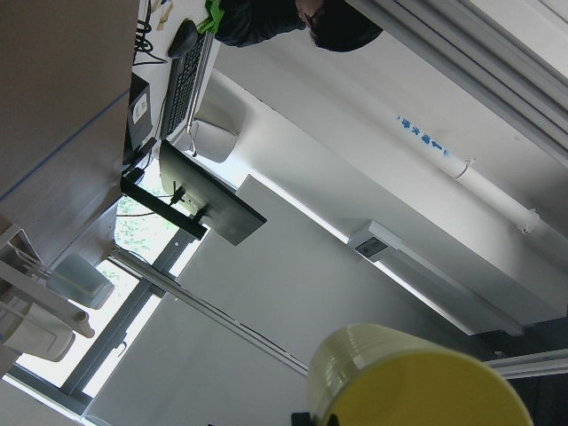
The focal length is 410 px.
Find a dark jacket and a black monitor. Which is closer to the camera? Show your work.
Dark jacket: pixel (251, 21), depth ≈ 127.8 cm
Black monitor: pixel (211, 203), depth ≈ 112.3 cm
Comparison: 112.3 < 127.8
Closer: black monitor
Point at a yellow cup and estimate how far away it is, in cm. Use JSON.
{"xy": [366, 383], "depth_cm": 23.1}
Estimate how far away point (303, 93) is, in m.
2.44
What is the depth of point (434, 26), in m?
0.40
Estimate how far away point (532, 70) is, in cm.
39.6
